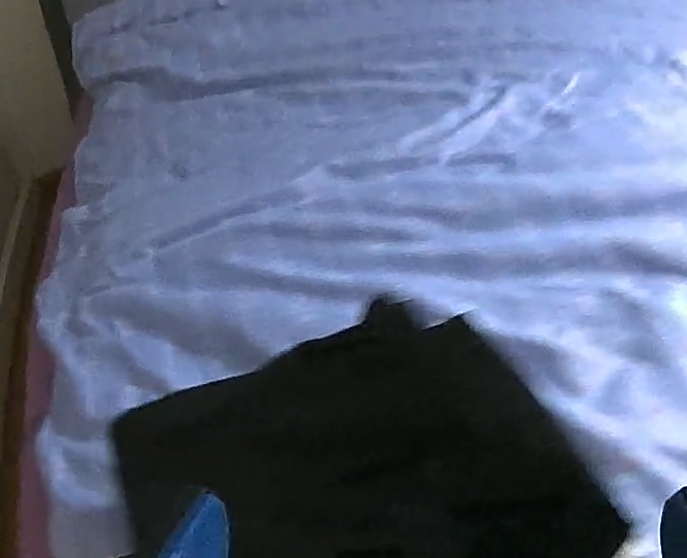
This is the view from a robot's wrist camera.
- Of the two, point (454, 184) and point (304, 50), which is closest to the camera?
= point (454, 184)
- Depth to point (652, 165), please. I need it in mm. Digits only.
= 658
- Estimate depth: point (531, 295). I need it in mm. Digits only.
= 571
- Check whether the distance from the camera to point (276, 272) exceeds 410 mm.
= Yes
